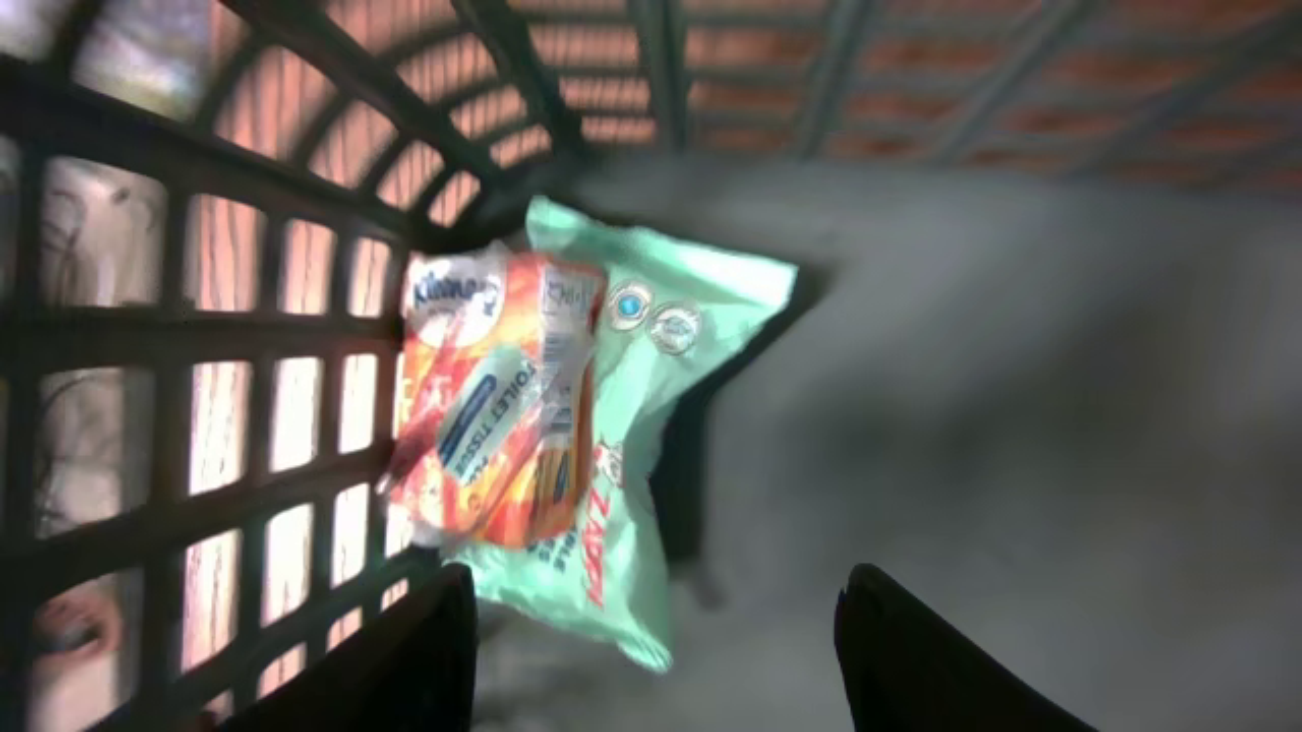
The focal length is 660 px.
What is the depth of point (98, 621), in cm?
10.7
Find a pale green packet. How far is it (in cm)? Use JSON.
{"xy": [694, 295], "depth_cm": 17.7}
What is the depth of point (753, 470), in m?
0.212
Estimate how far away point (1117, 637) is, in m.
0.201
